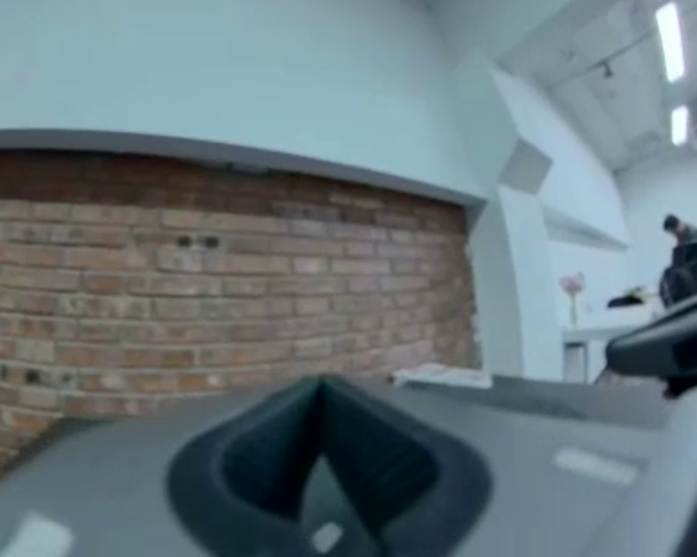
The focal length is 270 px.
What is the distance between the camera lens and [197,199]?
620mm

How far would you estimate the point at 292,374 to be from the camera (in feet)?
2.297

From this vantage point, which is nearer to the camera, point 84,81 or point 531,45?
point 84,81

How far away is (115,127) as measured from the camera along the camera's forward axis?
410 mm

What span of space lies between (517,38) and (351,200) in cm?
118.5

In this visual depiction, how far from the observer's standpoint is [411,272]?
0.957 metres

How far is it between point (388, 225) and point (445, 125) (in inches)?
21.02

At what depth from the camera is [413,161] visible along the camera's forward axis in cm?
85.3

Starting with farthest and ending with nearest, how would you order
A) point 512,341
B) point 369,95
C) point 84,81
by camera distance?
point 512,341, point 369,95, point 84,81

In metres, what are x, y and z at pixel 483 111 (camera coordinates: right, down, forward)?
(0.615, -0.714, 1.001)

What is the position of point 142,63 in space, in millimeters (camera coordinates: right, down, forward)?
(-526, -550, 440)

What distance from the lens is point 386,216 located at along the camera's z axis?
36.72 inches

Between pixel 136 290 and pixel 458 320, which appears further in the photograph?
pixel 458 320

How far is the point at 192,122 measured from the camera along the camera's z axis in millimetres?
504

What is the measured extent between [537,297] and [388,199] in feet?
2.478

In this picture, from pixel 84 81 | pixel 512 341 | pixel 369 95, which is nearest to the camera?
pixel 84 81

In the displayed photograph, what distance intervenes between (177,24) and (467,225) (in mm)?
1335

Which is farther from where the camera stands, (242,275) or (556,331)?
(556,331)

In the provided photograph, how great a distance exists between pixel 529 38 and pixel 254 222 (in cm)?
149.8

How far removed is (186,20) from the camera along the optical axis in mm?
502

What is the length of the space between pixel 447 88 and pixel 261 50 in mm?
916

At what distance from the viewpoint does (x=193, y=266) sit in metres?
0.603

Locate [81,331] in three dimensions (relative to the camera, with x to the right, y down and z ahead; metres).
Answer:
(-0.606, 0.144, 0.448)
